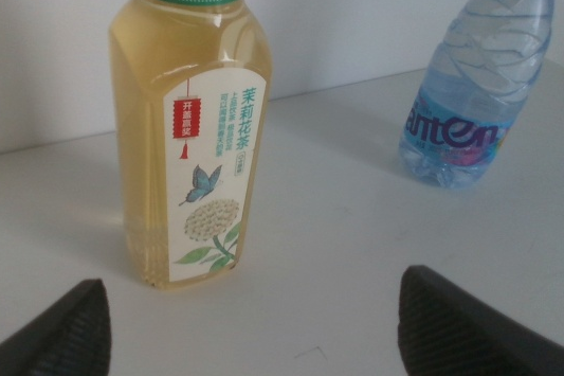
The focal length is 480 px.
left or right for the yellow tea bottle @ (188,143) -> Left
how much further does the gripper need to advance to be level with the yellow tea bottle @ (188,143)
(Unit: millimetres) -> 81 millimetres
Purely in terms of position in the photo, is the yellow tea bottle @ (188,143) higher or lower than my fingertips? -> Higher
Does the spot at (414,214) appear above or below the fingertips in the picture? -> Above
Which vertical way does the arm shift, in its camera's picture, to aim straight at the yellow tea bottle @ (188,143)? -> Up
